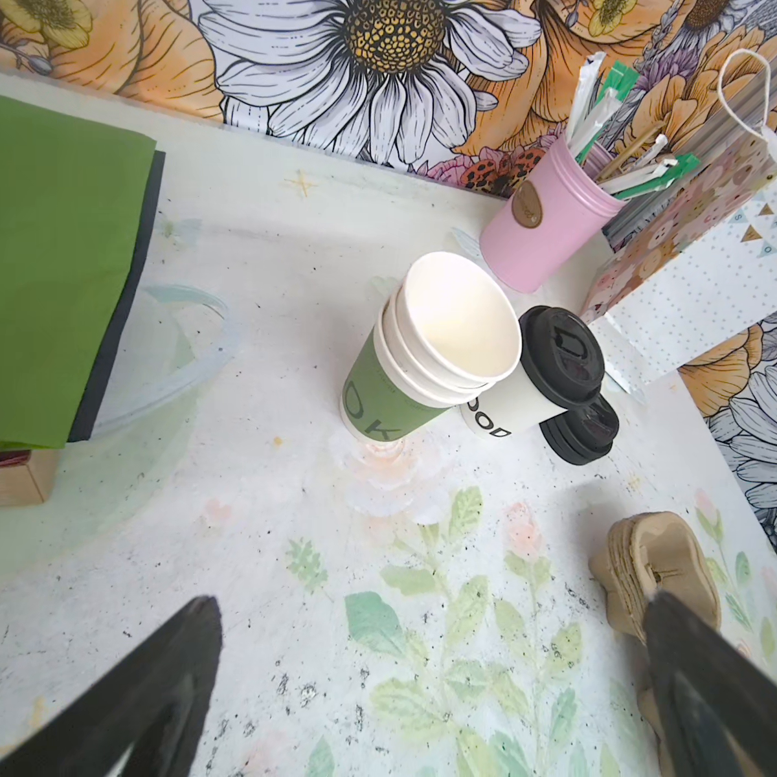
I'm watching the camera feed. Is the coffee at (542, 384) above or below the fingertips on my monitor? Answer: above
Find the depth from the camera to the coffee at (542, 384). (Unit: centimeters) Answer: 33.8cm
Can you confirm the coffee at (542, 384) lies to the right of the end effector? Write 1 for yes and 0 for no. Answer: 1
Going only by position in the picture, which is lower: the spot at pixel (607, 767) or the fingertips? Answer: the spot at pixel (607, 767)
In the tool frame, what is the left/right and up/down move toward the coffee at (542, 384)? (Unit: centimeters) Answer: 8.6cm right / 7.1cm down
